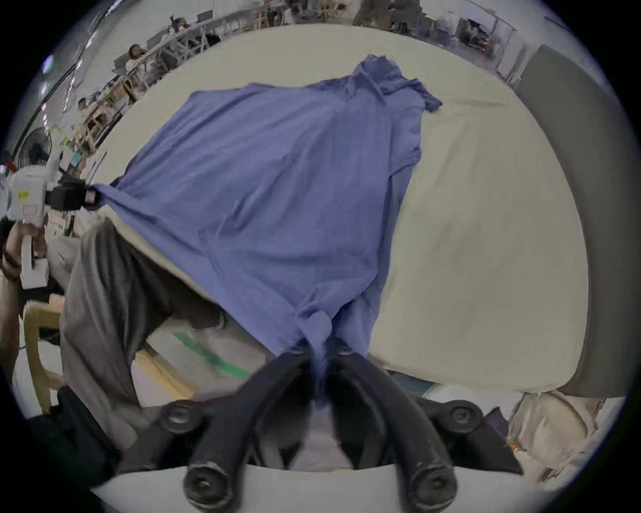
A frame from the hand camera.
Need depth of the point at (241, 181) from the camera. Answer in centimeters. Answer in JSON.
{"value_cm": 20.7}
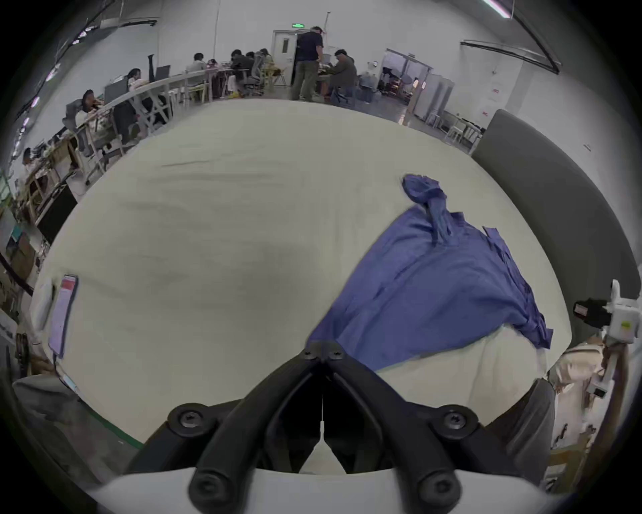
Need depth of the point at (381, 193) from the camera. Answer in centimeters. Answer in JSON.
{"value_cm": 40.6}
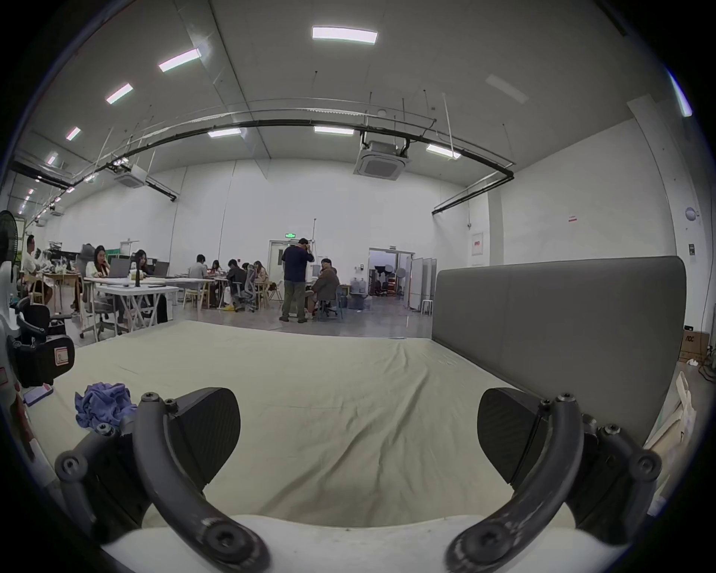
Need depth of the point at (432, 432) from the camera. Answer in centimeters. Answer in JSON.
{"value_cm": 45.6}
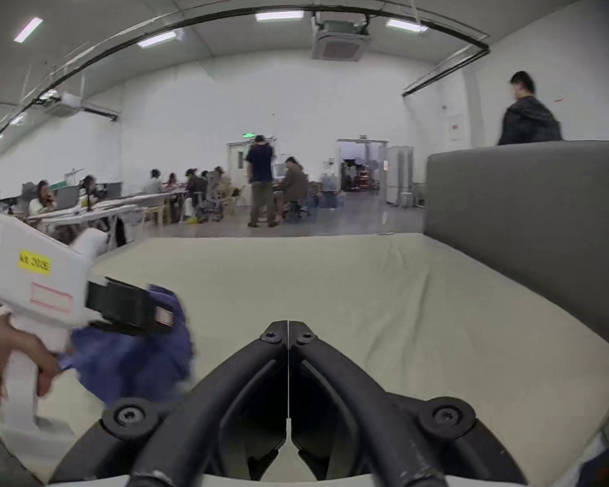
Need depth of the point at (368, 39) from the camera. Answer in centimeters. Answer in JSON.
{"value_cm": 273.5}
